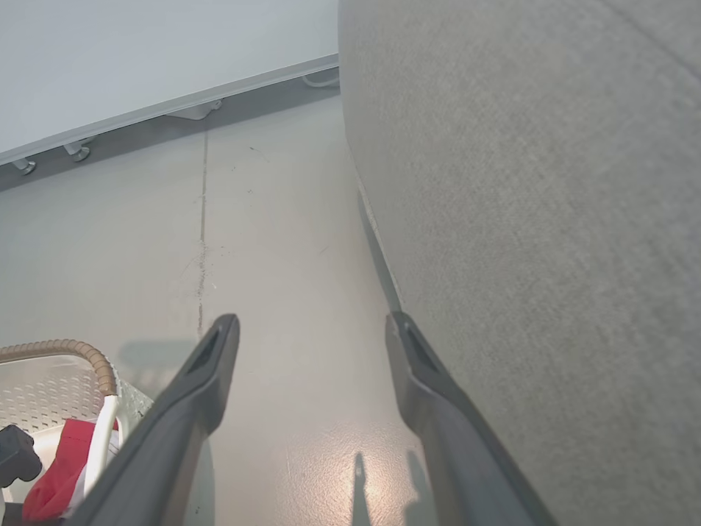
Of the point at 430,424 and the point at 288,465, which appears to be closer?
the point at 430,424

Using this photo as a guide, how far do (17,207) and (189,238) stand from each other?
378 mm

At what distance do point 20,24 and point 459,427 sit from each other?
659 millimetres

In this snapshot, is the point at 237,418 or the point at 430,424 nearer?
the point at 430,424

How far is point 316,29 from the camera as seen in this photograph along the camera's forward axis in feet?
1.783

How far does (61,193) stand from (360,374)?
609 millimetres

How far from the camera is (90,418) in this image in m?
0.327

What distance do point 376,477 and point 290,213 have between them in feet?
1.103

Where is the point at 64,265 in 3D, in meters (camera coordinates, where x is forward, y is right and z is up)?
(0.494, -0.431, -0.004)

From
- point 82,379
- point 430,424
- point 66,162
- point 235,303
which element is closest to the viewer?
point 430,424

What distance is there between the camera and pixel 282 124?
0.619m

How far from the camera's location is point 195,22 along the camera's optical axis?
0.482 meters

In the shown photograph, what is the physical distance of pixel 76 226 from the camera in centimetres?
53.3

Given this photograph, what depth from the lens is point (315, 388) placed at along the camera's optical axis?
14.91 inches

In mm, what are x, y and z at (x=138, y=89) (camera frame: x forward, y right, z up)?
(528, -333, 275)

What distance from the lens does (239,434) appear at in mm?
358

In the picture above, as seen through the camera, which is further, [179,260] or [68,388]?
[179,260]

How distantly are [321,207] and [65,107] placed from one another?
1.444 feet

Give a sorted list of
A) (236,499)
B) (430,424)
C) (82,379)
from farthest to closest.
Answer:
1. (236,499)
2. (82,379)
3. (430,424)

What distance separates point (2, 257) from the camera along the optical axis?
51.3cm

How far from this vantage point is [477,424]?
7.2 cm

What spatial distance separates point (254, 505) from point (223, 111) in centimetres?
62.7

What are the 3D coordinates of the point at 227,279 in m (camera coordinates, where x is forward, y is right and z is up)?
(0.459, -0.161, -0.021)
